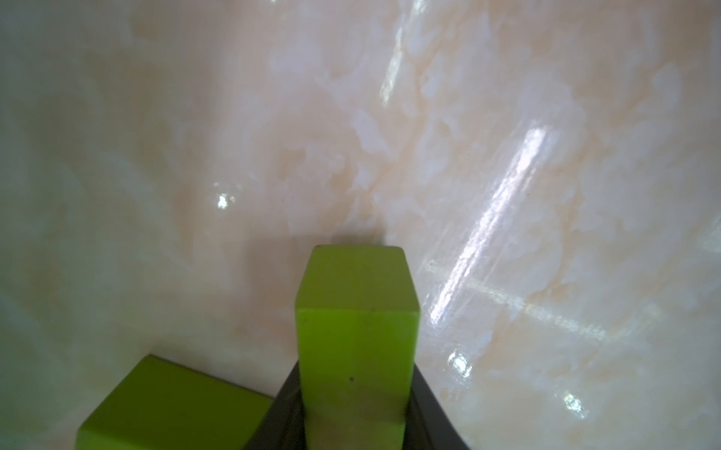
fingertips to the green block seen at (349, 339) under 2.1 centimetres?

No.

